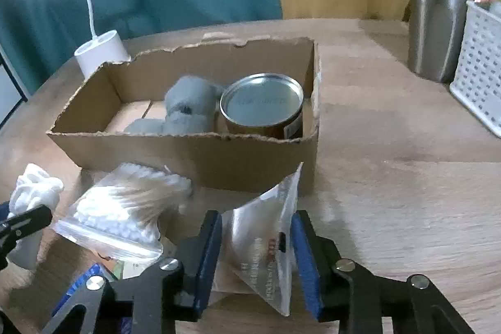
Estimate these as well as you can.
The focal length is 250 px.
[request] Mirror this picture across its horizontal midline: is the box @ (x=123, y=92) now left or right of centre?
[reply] left
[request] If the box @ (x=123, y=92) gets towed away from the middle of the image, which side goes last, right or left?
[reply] right
